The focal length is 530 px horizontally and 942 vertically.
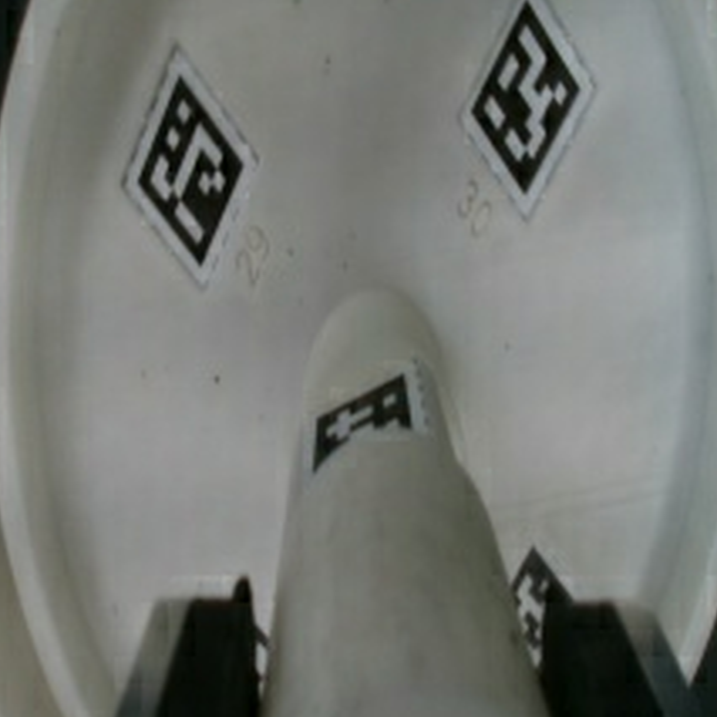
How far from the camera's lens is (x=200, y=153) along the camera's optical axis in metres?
0.139

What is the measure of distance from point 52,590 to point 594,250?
15.9 cm

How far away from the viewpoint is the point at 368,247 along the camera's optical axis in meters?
0.143

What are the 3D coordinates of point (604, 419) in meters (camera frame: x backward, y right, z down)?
(-0.152, 0.070, 0.010)

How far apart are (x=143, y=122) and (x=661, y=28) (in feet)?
0.430

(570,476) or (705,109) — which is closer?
(705,109)

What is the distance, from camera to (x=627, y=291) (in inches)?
5.74

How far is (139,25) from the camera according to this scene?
0.433 ft

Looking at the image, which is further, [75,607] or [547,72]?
[75,607]

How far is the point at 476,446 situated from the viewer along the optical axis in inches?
6.06

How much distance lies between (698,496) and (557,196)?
0.211 feet

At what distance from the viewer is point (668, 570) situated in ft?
0.517

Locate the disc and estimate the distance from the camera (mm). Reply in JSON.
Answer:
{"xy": [351, 153], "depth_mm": 139}

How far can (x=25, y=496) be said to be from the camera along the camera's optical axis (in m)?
0.143

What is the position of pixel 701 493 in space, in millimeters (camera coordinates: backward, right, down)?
(-150, 97, 21)

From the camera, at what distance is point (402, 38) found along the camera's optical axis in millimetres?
134

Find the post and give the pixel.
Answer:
(392, 489)

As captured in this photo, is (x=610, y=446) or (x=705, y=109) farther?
(x=610, y=446)

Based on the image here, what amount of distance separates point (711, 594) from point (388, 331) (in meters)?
0.100
